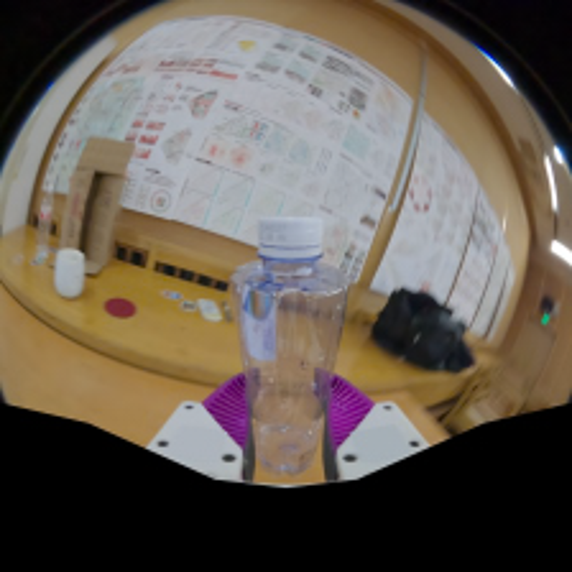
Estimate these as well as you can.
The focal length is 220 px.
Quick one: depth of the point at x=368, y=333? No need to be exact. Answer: Approximately 102 centimetres.
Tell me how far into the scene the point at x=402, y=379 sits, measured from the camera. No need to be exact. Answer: Approximately 67 centimetres.
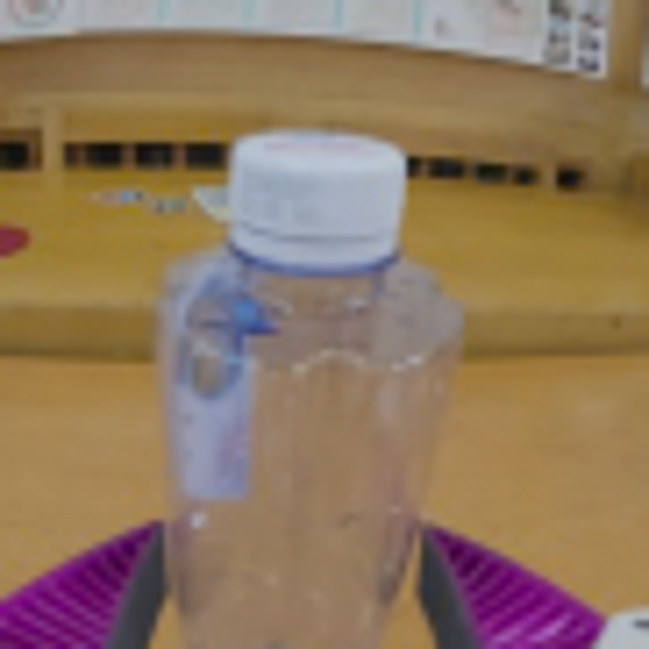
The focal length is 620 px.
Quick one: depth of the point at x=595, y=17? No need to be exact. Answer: Approximately 87 centimetres.
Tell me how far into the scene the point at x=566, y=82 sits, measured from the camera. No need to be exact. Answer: Approximately 92 centimetres.
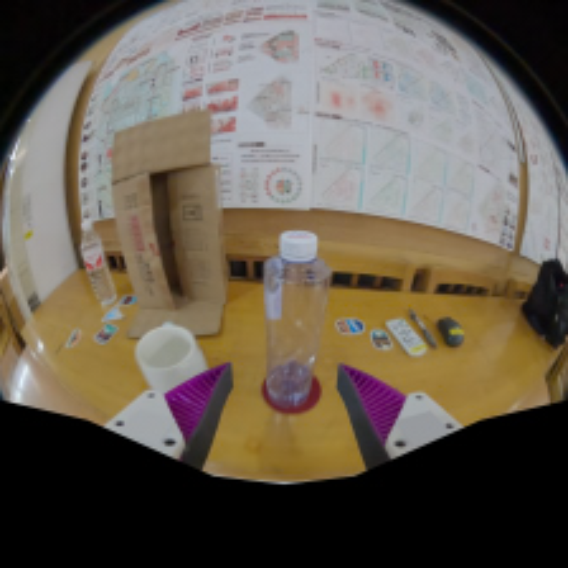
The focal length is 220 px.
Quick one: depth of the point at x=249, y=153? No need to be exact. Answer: Approximately 45 centimetres.
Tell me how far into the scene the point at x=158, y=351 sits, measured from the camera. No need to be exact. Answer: Approximately 26 centimetres.
